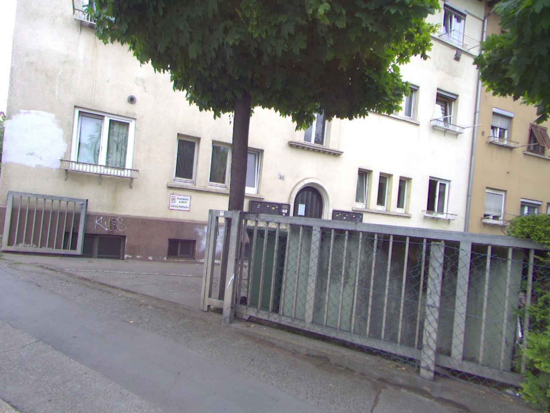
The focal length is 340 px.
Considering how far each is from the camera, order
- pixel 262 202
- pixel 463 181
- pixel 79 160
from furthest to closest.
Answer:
pixel 463 181 → pixel 262 202 → pixel 79 160

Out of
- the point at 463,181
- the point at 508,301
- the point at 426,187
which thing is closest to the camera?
the point at 508,301

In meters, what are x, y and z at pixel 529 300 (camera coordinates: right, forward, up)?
(2.36, 3.26, -0.84)

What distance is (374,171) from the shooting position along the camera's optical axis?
1070 centimetres

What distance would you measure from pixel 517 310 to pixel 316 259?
1.69 meters

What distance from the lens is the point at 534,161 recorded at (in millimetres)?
14384

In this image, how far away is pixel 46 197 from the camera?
6.47 metres

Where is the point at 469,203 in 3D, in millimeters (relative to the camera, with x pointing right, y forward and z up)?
(7056, 12723, 91)

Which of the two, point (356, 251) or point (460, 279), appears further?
point (356, 251)

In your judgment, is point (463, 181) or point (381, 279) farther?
point (463, 181)

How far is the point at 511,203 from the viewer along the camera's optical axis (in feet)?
45.3

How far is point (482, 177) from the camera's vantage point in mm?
13132

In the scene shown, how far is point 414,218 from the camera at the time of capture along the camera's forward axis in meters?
11.6

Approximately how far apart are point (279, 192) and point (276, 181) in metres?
0.30

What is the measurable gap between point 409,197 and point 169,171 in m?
7.86

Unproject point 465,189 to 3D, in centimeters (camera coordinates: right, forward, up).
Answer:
(692, 1274, 59)

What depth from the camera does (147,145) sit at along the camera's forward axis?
7558mm

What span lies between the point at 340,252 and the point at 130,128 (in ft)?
19.4

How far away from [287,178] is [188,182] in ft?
8.79

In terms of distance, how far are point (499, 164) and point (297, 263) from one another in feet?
43.3

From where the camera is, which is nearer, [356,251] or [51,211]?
[356,251]

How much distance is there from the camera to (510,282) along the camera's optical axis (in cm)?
284

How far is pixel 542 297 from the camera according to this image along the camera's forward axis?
2.72m
